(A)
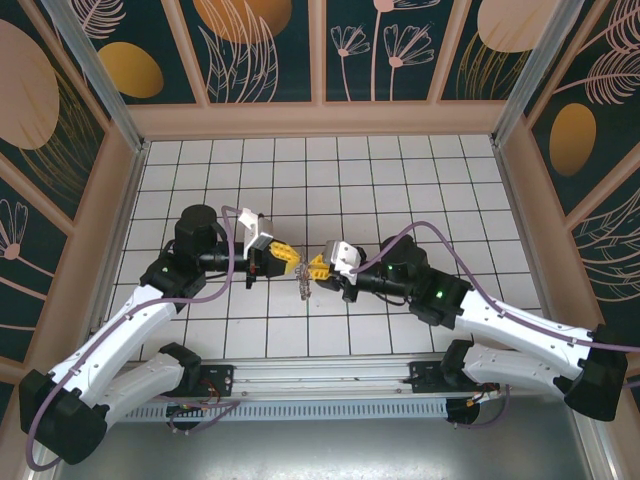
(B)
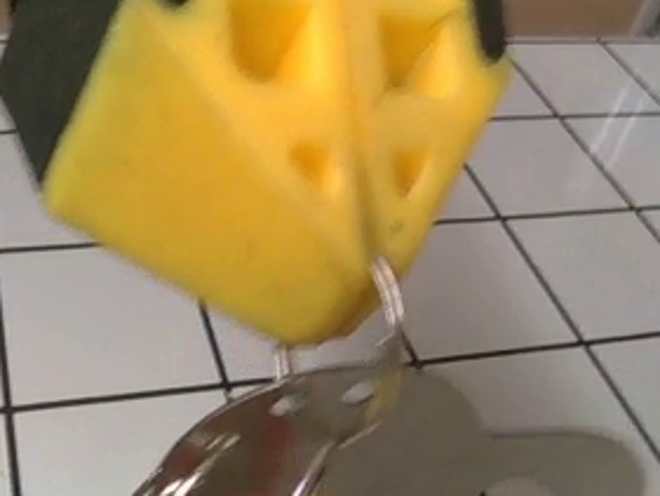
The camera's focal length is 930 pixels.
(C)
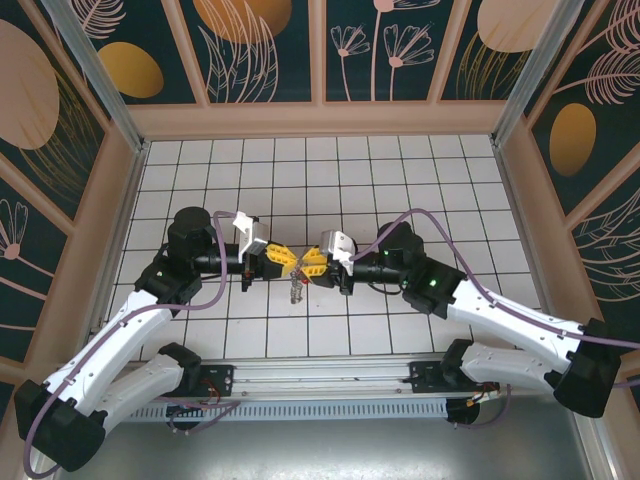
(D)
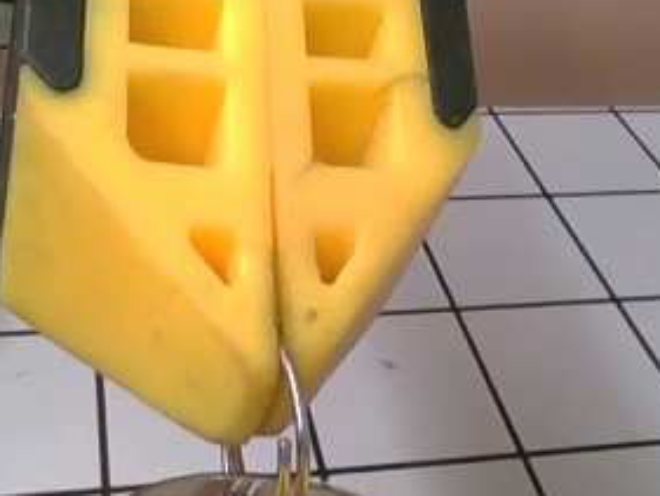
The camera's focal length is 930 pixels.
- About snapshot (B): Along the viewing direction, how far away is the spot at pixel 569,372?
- 497 mm.
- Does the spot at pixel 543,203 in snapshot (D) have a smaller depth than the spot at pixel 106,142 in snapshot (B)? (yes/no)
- No.
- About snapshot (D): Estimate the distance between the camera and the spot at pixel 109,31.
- 91 mm.
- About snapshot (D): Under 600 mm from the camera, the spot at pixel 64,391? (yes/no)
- Yes.
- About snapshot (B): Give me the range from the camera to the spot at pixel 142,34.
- 89 mm.
